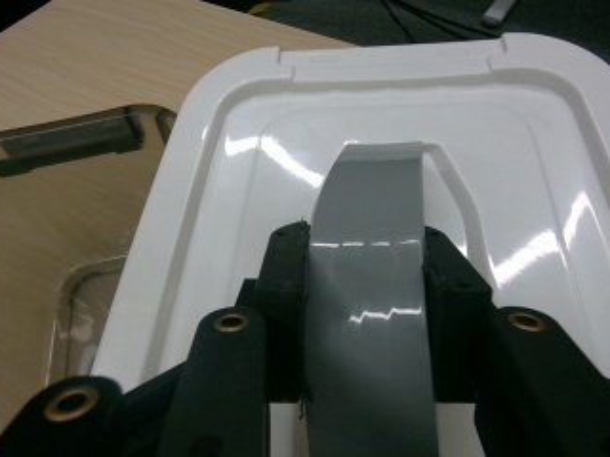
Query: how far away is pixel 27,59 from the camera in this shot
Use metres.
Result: 0.513
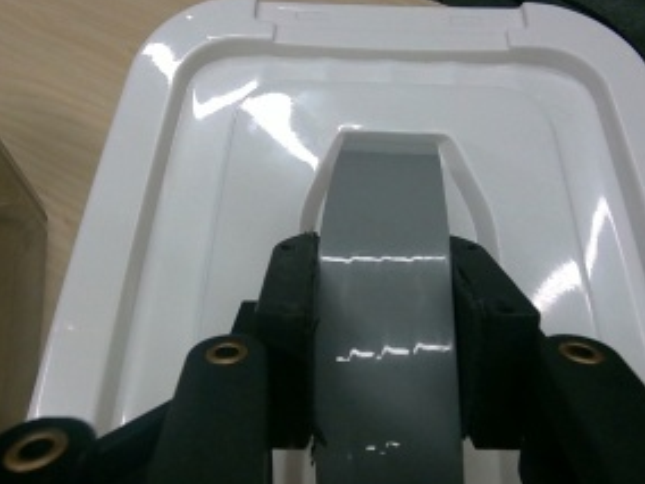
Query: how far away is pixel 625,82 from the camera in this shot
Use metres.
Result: 0.154
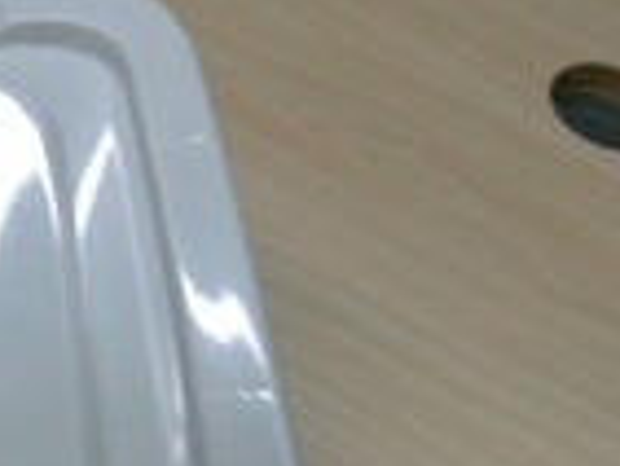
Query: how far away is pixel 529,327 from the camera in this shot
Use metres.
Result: 0.365
